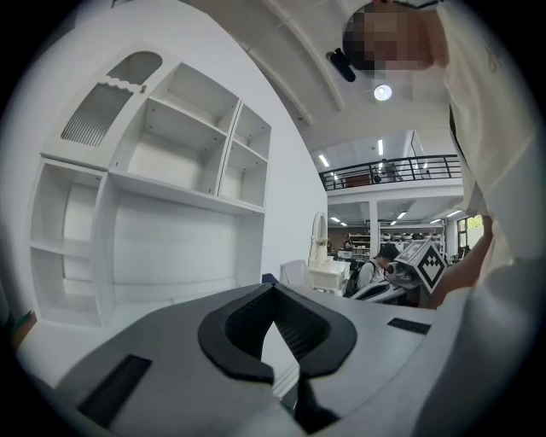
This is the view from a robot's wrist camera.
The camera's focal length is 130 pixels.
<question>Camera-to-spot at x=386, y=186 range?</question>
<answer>About 307 cm</answer>
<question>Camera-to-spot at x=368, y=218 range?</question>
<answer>About 516 cm</answer>
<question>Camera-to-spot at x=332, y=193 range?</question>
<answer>About 410 cm</answer>
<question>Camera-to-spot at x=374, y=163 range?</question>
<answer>About 354 cm</answer>
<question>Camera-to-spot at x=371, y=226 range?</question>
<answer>About 322 cm</answer>
